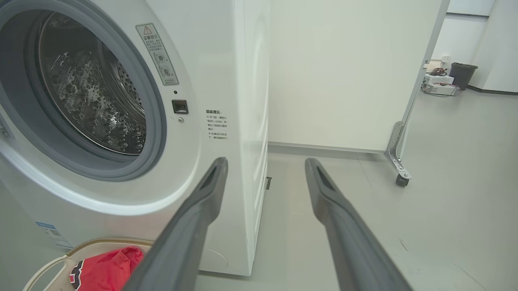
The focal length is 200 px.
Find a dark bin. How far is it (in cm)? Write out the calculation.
Pixel: (461, 74)
Edges: (451, 68), (470, 79)
Size in the image = sqrt((470 - 451)^2 + (79 - 68)^2) = 22 px
Physical size ≈ 27.3 cm
Depth = focal length * physical size / size in the image = 200 * 27.3 / 22 = 248.2 cm
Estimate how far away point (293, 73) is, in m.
0.782
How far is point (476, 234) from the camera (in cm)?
59.7
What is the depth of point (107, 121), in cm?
58.4
